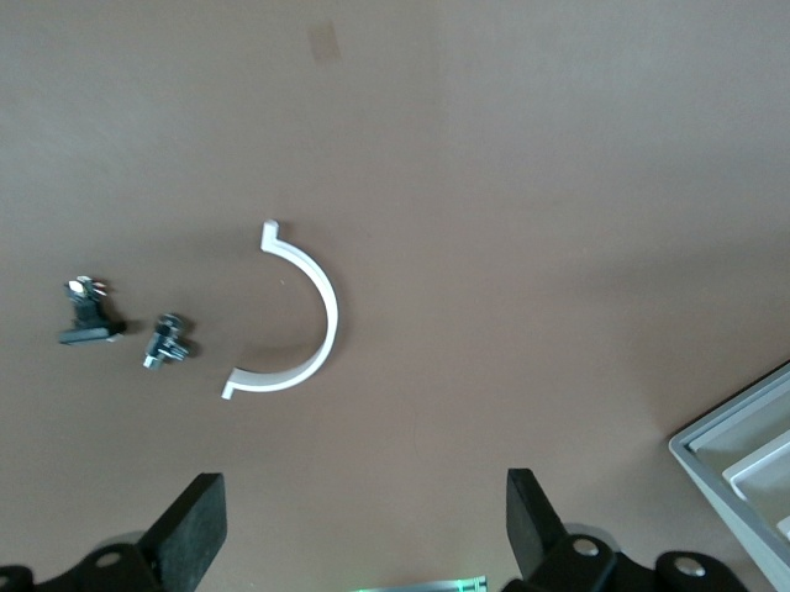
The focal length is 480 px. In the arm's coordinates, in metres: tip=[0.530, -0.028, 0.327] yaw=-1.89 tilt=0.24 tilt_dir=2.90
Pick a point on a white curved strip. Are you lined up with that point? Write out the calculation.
White curved strip: at (245, 381)
Spot straight below the gripper: (381, 255)
Offset right in the image ≈ -0.148 m
Offset up in the image ≈ -0.130 m
Image right, in the arm's axes = (cos(yaw), sin(yaw)) = (cos(-1.89), sin(-1.89)) = (-0.314, -0.949)
Image up, in the arm's axes = (-sin(yaw), cos(yaw)) = (0.949, -0.314)
Move = offset right · image right + offset up · image up = -0.148 · (-0.314, -0.949) + (-0.130) · (0.949, -0.314) = (-0.077, 0.181) m
New position = tip + move = (0.530, -0.028) + (-0.077, 0.181) = (0.453, 0.153) m
Distance to move = √((-0.077)² + 0.181²) = 0.197 m
Lined up (within 0.02 m)? 0.197 ≥ 0.02, so no
